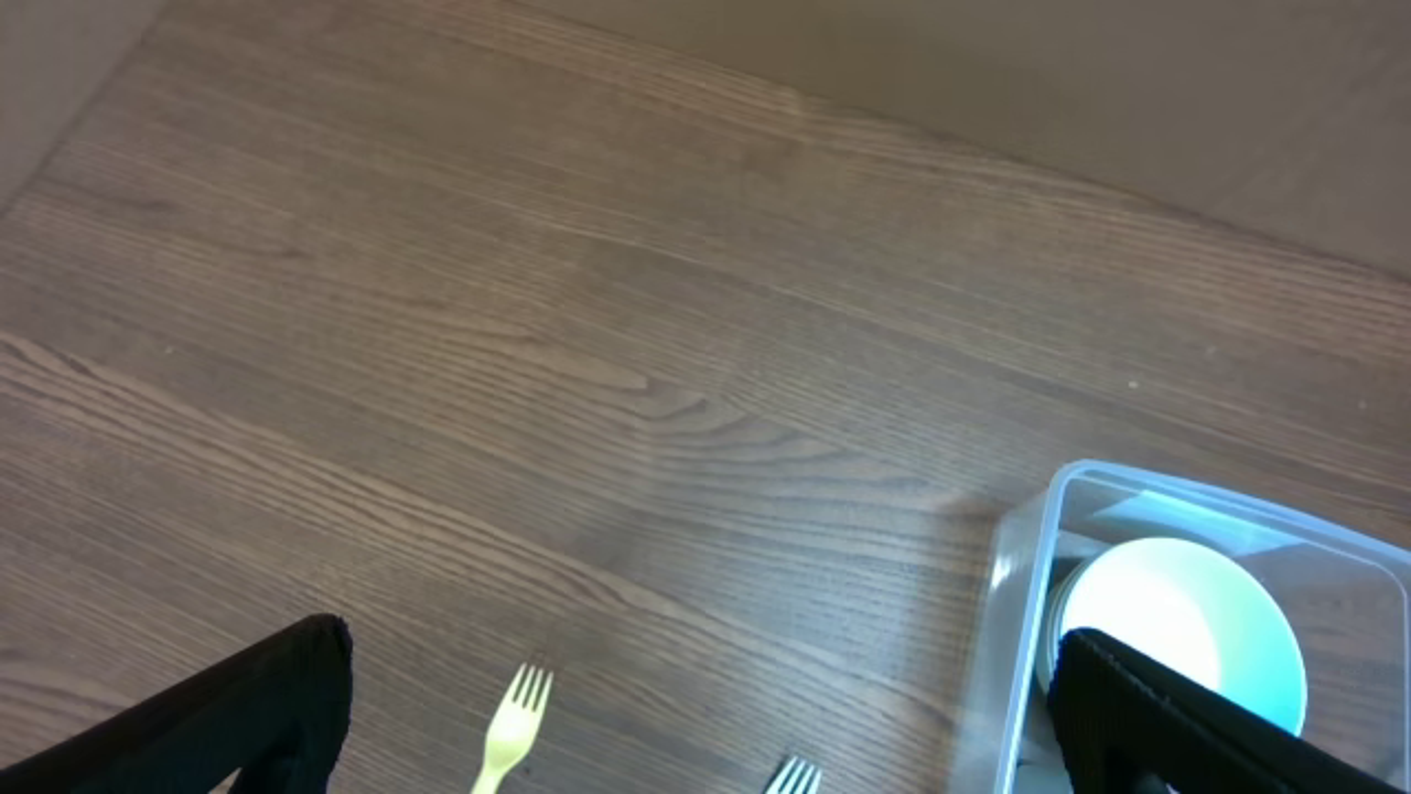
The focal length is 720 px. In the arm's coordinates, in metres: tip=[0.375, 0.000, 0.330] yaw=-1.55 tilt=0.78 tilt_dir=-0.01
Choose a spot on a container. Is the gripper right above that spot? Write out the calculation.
Container: pixel (1334, 576)
Going straight down, the gripper lands at: (685, 644)
Offset right in the image ≈ 0.330 m
Offset up in the image ≈ 0.035 m
Image right, in the arm's axes = (cos(yaw), sin(yaw)) = (cos(-1.55), sin(-1.55)) = (0.021, -1.000)
Image up, in the arm's axes = (-sin(yaw), cos(yaw)) = (1.000, 0.021)
Move = offset right × image right + offset up × image up = 0.330 × (0.021, -1.000) + 0.035 × (1.000, 0.021) = (0.042, -0.329) m
New position = tip + move = (0.375, 0.000) + (0.042, -0.329) = (0.417, -0.329) m
Distance to move = √(0.042² + (-0.329)²) = 0.332 m
Lined up (within 0.02 m)? 0.332 ≥ 0.02, so no
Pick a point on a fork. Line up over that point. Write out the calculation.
Fork: pixel (516, 720)
Going straight down, the gripper lands at: (685, 644)
Offset right in the image ≈ -0.093 m
Offset up in the image ≈ -0.041 m
Image right, in the arm's axes = (cos(yaw), sin(yaw)) = (cos(-1.55), sin(-1.55)) = (0.021, -1.000)
Image up, in the arm's axes = (-sin(yaw), cos(yaw)) = (1.000, 0.021)
Move = offset right × image right + offset up × image up = -0.093 × (0.021, -1.000) + (-0.041) × (1.000, 0.021) = (-0.043, 0.092) m
New position = tip + move = (0.375, 0.000) + (-0.043, 0.092) = (0.332, 0.092) m
Distance to move = √((-0.043)² + 0.092²) = 0.102 m
Lined up to begin with (within 0.02 m)? 0.102 ≥ 0.02, so no
